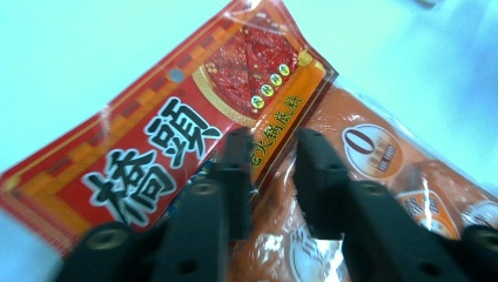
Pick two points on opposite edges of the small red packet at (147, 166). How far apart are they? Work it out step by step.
True span ~ 18.4 cm
Endpoints: (47, 241), (309, 46)
Apparent span = sqrt((309 - 47)**2 + (241 - 46)**2) = 327 px
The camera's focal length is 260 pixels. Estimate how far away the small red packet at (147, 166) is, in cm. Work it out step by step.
Depth = focal length * true span / apparent span = 260 * 18.4 / 327 = 14.6 cm
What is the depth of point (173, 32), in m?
0.176
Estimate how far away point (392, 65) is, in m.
0.219
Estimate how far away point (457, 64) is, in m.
0.245
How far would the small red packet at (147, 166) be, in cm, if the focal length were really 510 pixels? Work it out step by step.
Depth = focal length * true span / apparent span = 510 * 18.4 / 327 = 28.7 cm
